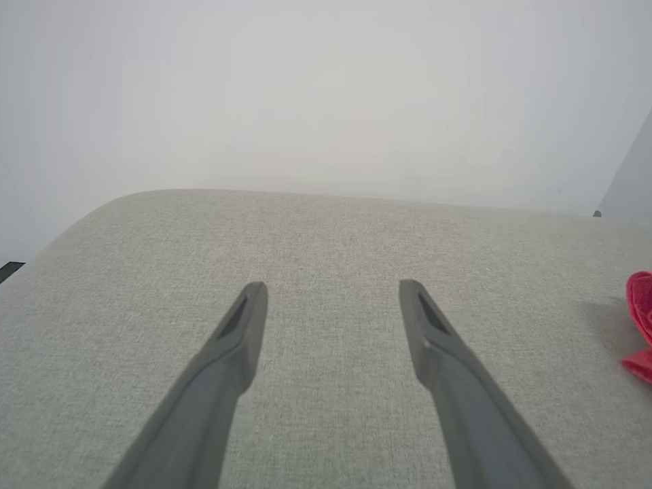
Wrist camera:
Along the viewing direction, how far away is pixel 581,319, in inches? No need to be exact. Its depth is about 10 inches.
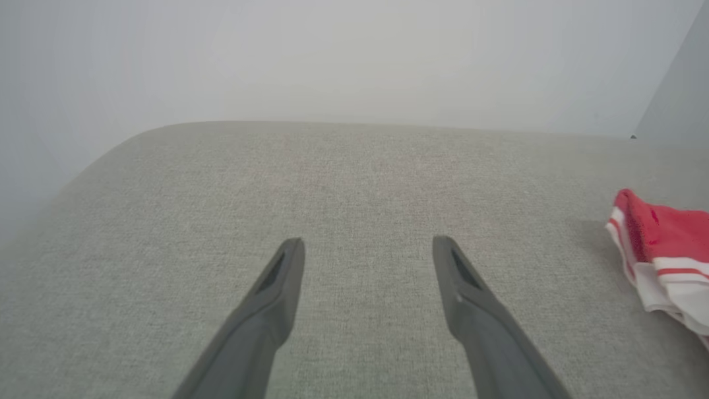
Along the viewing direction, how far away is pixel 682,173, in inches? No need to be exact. Its depth is about 12 inches.
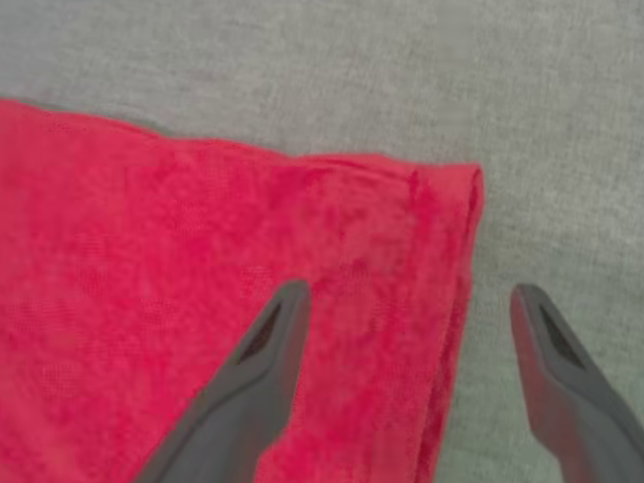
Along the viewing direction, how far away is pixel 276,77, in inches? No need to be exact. Its depth is about 7 inches.
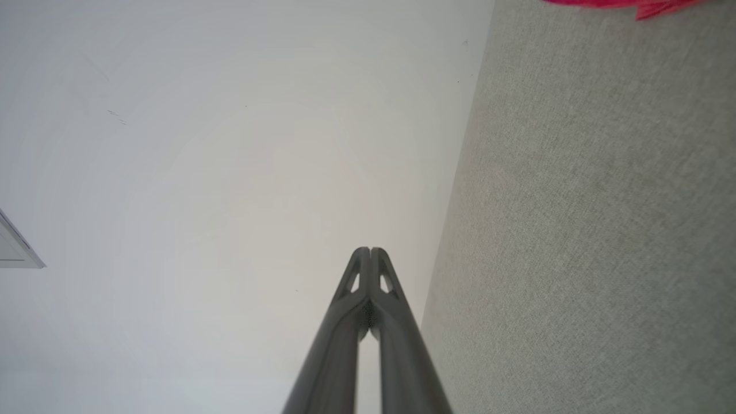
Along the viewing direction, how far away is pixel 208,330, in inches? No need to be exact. Its depth is about 27 inches.
